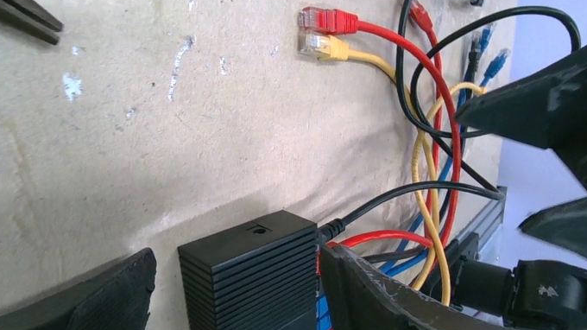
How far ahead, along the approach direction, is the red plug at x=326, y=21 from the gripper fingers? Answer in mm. 133 mm.
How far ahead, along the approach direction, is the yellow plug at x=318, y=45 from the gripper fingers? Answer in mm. 125 mm.
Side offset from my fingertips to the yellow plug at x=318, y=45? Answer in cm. 4.0 cm right.
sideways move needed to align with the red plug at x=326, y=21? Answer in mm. 44 mm right.
